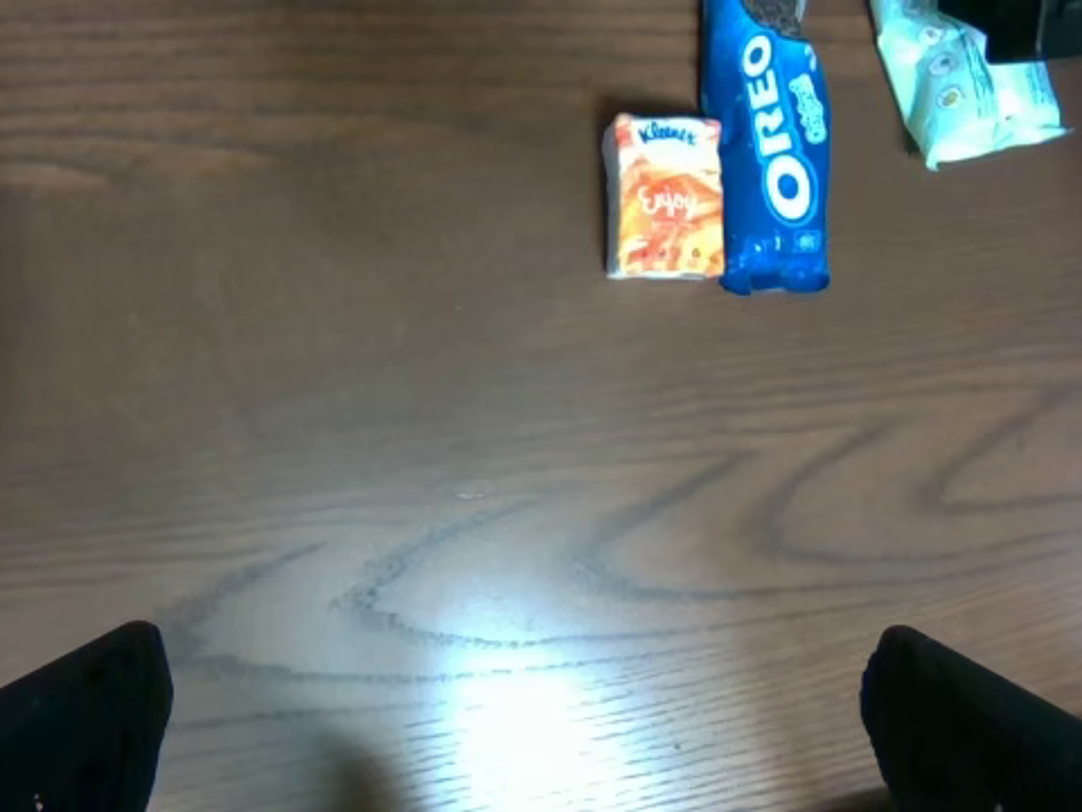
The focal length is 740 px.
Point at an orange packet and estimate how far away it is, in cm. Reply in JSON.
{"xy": [659, 149], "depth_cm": 33.7}
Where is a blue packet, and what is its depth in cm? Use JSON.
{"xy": [765, 89], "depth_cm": 33.9}
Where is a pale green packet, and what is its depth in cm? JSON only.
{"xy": [974, 104], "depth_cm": 36.9}
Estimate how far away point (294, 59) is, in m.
0.34
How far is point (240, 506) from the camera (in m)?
0.34
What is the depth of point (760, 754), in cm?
39.1
